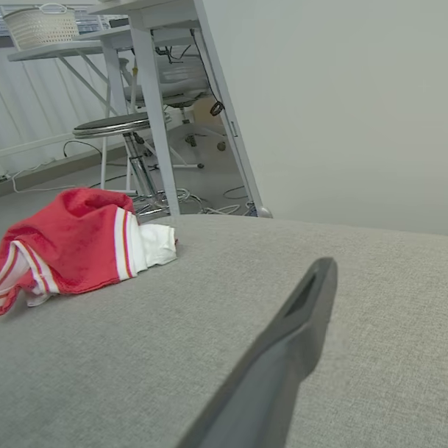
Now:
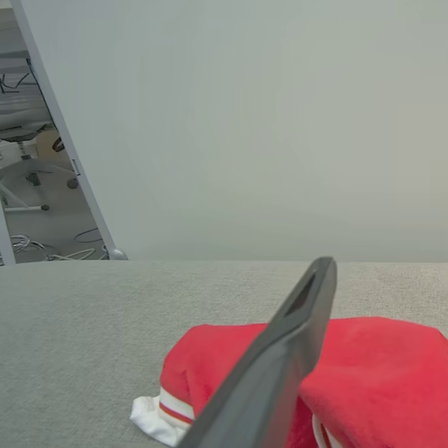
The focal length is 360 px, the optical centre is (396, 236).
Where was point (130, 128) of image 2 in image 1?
[282, 91]
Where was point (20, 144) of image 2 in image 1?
[181, 110]
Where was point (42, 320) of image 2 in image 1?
[213, 271]
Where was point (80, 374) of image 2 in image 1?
[252, 333]
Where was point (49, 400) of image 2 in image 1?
[225, 356]
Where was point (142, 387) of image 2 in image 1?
hidden
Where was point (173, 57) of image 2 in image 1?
[327, 16]
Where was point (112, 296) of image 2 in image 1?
[273, 254]
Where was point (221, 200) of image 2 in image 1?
[360, 166]
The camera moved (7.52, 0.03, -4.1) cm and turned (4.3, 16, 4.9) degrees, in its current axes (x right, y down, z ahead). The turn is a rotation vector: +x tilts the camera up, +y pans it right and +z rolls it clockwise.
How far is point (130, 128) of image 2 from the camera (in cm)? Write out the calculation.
In image 1: (282, 91)
Lens distortion: too large to triangulate
Depth by eye ≈ 67.7 cm
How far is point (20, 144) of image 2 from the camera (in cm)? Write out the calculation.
In image 1: (181, 110)
Lens distortion: too large to triangulate
Depth by eye ≈ 208.9 cm
